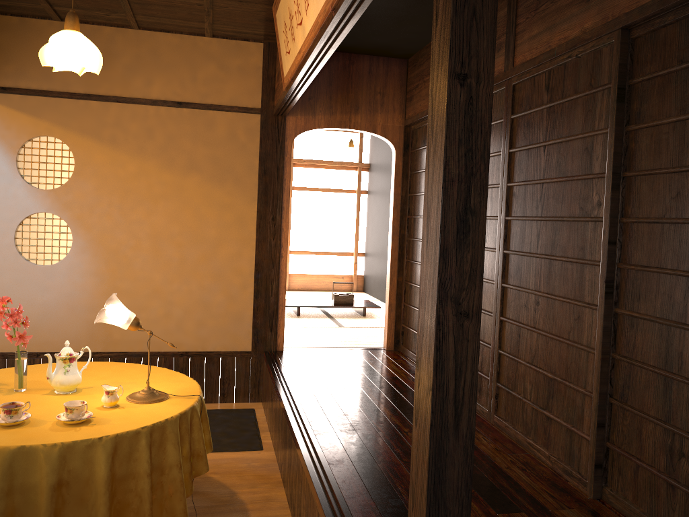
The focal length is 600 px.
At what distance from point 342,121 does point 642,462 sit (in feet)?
11.8

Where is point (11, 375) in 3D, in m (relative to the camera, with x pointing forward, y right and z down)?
(3.13, -1.75, 0.71)

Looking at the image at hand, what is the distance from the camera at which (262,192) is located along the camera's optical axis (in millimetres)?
5025

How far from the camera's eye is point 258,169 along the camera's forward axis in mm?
5017

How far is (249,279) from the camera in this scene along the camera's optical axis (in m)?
5.04

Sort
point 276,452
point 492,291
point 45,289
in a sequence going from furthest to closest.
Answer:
point 45,289
point 276,452
point 492,291

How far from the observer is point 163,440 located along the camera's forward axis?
2.57 m

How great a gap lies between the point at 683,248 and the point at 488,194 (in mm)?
1545

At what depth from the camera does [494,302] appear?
351cm

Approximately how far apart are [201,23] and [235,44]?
0.40 metres

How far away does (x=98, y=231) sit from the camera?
4.77 metres

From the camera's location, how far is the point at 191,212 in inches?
193

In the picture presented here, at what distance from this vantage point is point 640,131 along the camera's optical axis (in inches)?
96.1

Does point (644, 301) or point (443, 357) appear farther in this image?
point (644, 301)

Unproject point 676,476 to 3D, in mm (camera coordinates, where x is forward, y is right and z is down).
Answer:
(2190, 1219, 865)

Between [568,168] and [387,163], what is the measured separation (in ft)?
18.9

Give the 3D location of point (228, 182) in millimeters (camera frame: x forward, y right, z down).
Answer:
(4969, -967, -487)

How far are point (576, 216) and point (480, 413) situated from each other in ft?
4.80

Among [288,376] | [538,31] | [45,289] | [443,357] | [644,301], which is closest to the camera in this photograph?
[443,357]

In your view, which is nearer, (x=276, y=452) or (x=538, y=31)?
(x=538, y=31)

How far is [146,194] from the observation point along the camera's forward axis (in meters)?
4.83

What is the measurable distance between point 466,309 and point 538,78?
2257 mm

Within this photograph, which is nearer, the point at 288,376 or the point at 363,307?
the point at 288,376
